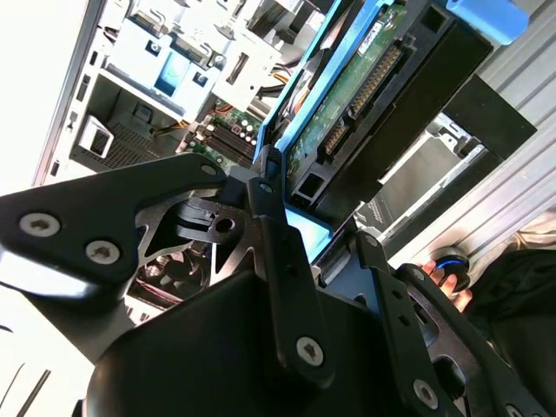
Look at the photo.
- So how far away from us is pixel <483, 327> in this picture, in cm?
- 87.3 centimetres
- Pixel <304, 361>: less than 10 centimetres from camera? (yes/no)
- yes
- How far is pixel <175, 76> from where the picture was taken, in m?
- 0.286 metres
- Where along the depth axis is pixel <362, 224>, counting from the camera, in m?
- 0.369 metres
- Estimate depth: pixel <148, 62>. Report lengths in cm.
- 27.8 centimetres
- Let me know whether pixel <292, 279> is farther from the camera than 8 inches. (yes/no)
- no
